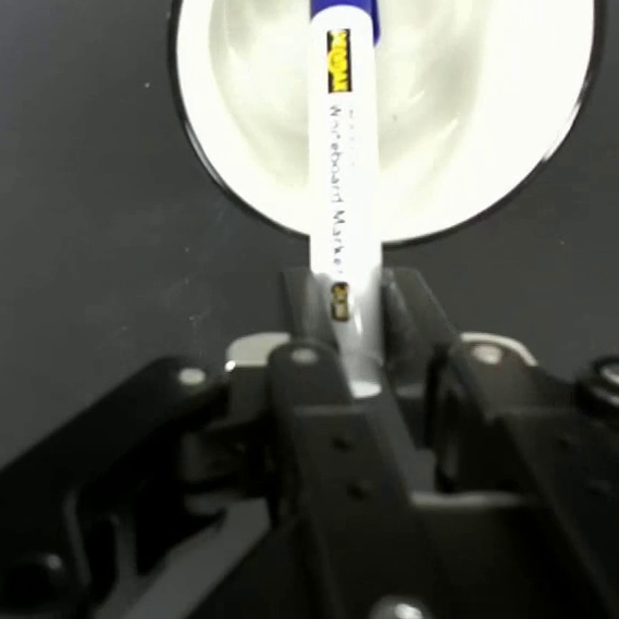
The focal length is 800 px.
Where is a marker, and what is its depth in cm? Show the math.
Position in the image: (344, 27)
Edges: (309, 149), (376, 148)
Span in pixels = √((376 − 309)² + (149 − 148)²) = 67 px
Real span ≈ 1.5 cm
Depth = focal length × real span / span in pixels = 800 × 1.5 / 67 = 17.9 cm
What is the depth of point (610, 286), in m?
0.291
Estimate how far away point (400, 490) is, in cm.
9.0
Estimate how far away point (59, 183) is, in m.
0.283
